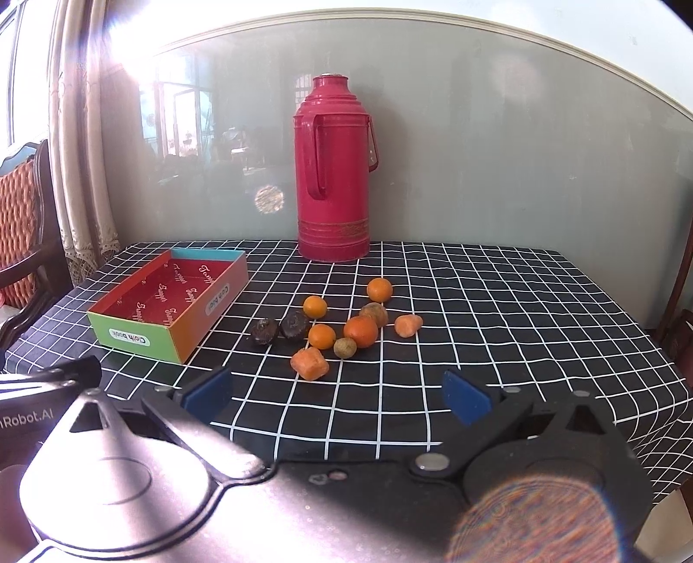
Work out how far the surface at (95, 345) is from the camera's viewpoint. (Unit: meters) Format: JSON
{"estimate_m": 0.38}
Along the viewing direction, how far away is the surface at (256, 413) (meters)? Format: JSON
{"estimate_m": 0.30}
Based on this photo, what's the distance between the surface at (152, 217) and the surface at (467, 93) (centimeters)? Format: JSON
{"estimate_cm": 86}
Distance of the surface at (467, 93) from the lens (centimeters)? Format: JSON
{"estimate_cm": 57}
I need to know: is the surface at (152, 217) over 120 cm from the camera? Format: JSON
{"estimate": false}
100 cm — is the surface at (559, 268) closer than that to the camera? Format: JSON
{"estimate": true}
